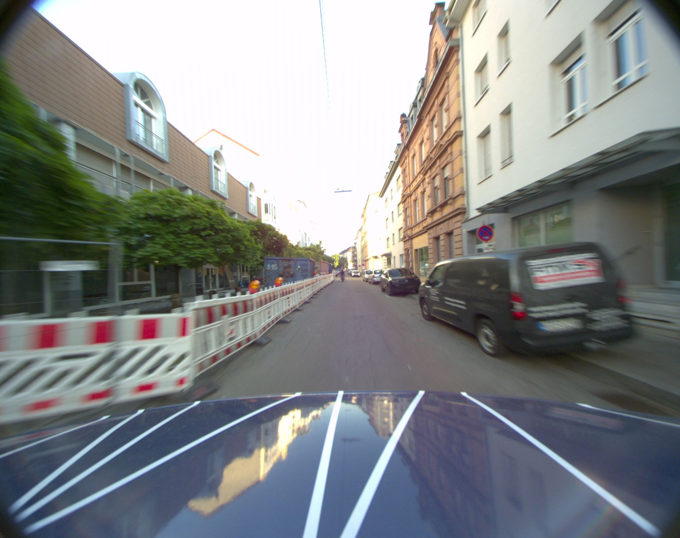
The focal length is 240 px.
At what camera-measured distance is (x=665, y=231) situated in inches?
195

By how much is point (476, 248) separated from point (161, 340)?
11652 millimetres

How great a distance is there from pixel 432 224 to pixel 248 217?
20.2m

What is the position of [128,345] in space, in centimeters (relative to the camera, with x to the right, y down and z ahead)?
(-237, 82, 267)

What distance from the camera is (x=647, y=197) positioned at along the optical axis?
505cm

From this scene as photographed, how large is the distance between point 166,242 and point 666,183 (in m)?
11.8

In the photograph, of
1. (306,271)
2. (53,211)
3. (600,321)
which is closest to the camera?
(600,321)

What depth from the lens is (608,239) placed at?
5224mm

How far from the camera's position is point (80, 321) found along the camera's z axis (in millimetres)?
9160

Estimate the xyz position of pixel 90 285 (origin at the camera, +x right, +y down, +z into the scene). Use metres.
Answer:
(-5.97, 0.32, 5.70)

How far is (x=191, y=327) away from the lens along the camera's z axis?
128 inches

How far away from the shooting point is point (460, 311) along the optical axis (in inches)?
190

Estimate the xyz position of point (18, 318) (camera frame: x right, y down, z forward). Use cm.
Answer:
(-1198, 172, 885)

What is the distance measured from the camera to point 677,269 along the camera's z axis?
507cm

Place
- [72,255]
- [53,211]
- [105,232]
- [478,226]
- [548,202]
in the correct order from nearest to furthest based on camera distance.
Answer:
1. [53,211]
2. [105,232]
3. [72,255]
4. [548,202]
5. [478,226]

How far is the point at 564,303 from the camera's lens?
131 inches

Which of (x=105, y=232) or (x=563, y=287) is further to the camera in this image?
(x=105, y=232)

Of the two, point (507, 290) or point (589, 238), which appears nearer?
point (507, 290)

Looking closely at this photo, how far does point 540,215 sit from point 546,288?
4774mm

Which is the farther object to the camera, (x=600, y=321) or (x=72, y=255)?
(x=72, y=255)

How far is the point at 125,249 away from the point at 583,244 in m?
11.7

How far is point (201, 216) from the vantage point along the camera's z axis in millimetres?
8016

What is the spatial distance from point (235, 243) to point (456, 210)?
10574 millimetres
